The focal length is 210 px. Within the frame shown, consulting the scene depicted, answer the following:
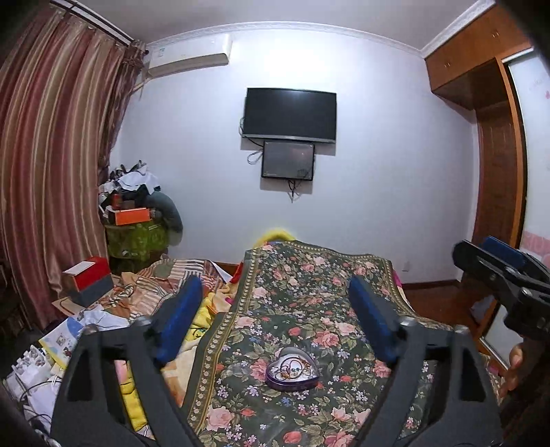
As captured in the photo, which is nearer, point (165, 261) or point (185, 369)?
point (185, 369)

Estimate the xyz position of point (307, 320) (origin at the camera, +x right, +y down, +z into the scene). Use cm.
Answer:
(8.0, 25.4, 49.6)

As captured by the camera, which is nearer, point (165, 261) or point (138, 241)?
point (165, 261)

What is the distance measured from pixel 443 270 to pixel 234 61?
292.7 centimetres

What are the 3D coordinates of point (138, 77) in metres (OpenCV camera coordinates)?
(-1.451, -1.517, 1.476)

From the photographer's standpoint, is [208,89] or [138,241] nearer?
[138,241]

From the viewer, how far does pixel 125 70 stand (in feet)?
4.14

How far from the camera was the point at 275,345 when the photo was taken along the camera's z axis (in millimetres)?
412

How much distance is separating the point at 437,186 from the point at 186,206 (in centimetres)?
230.5

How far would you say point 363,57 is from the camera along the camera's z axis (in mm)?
1376

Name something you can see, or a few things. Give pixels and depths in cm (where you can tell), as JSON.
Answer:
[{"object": "floral bedspread", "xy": [309, 292], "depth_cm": 76.6}, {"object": "purple heart-shaped tin", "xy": [292, 372], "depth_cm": 31.8}, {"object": "wardrobe", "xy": [498, 154]}, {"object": "curtain", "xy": [51, 172]}, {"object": "yellow blanket", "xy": [206, 309]}, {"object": "television", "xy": [290, 115], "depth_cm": 146.8}]

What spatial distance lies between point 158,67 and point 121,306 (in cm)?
200.7

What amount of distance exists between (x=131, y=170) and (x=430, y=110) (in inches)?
109.43

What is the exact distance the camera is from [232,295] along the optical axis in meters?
0.76

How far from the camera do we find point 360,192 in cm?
161.2

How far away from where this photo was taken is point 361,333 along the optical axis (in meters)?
0.44

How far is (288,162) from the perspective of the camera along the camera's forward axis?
60.24 inches

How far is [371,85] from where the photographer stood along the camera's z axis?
1.43 meters
